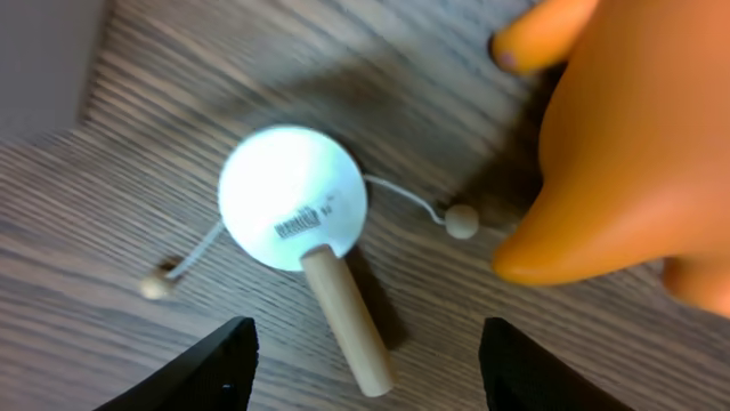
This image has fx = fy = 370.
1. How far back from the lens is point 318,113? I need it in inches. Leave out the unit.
5.0
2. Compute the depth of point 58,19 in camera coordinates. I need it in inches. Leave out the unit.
3.8
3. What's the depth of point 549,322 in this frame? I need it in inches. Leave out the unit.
5.8
